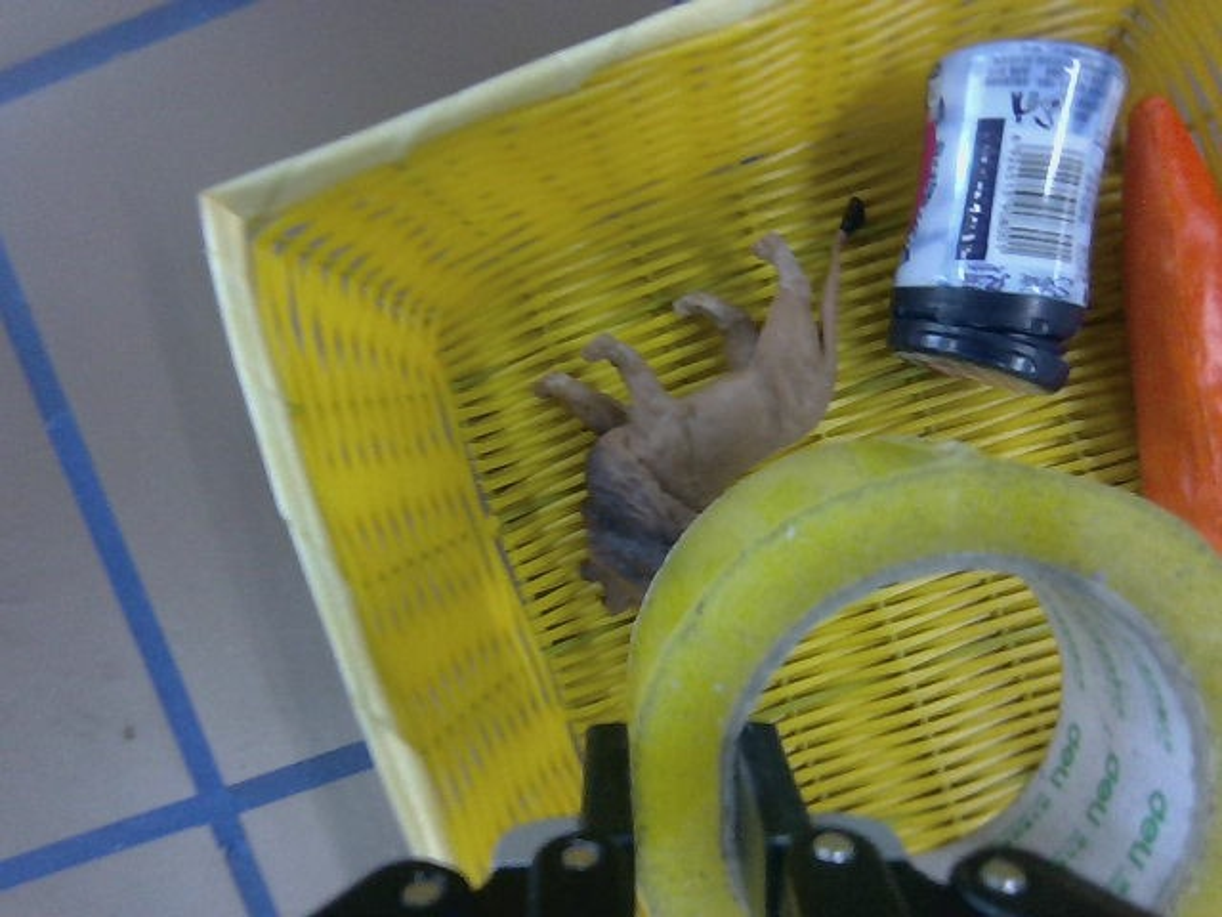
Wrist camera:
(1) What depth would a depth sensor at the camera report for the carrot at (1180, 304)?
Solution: Somewhere near 23.9 cm.
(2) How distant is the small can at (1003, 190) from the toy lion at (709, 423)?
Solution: Somewhere around 9.4 cm.
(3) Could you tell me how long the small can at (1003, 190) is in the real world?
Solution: That's around 8.3 cm.
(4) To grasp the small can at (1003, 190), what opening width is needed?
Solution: Somewhere near 4.3 cm.
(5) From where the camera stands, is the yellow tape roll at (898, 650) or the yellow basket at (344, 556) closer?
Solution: The yellow basket is nearer the lens.
